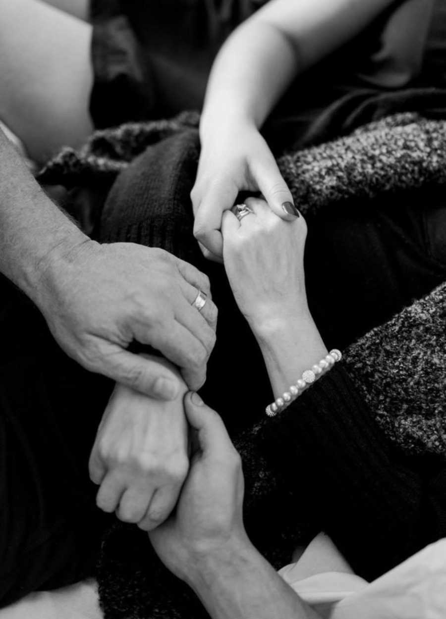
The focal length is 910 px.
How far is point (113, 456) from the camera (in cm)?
60.3
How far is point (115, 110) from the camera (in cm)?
88.7
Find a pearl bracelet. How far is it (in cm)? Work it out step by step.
Pixel: (304, 383)
Opposite edges: (267, 415), (340, 351)
Size in pixels = sqrt((340 - 267)^2 + (415 - 351)^2) = 97 px
True size: about 7.0 cm
Depth = focal length * true size / size in pixels = 910 * 7.0 / 97 = 65.7 cm
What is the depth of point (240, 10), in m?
0.936
